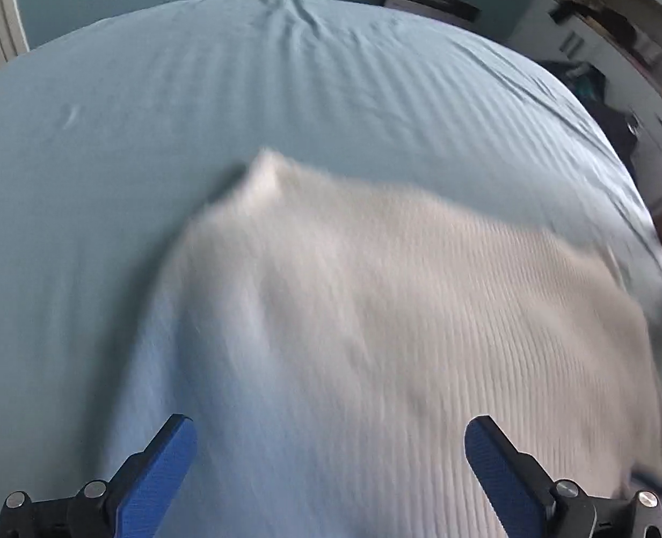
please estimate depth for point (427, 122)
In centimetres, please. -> 37.0 centimetres.
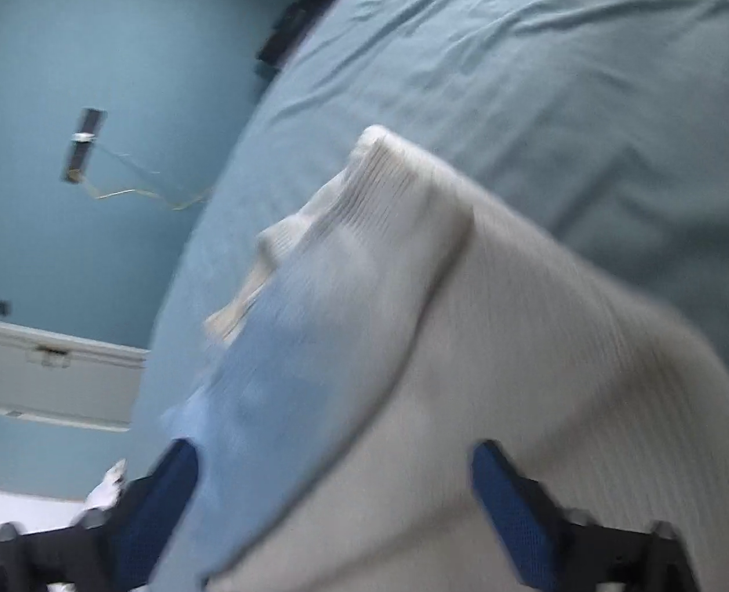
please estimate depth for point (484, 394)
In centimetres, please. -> 14.5 centimetres.
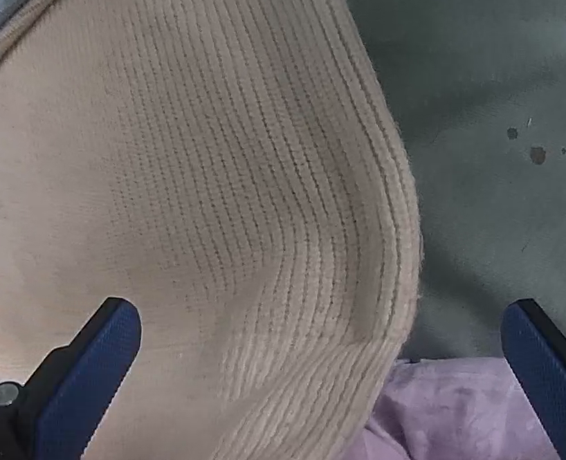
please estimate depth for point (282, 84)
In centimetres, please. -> 14.4 centimetres.
